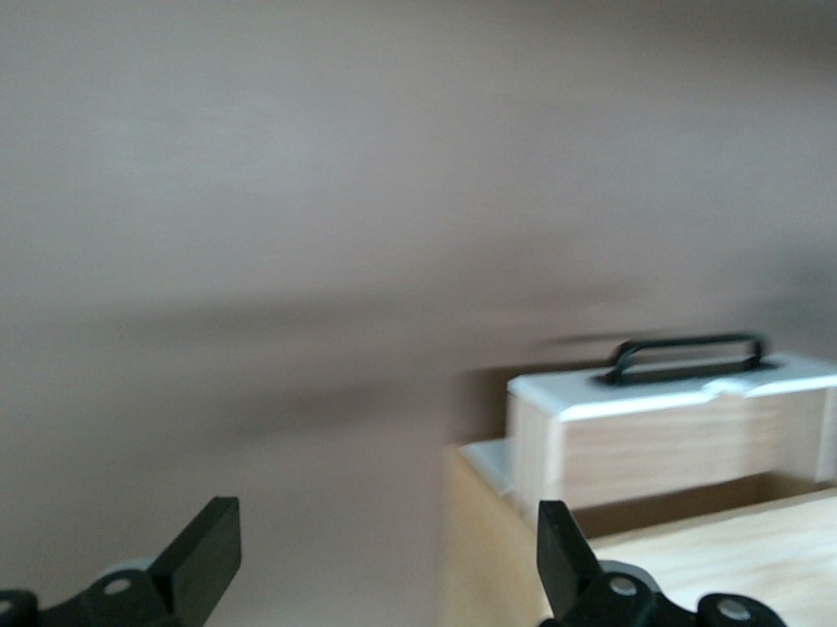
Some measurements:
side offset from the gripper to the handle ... 17.1 cm to the right
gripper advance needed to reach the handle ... 25.2 cm
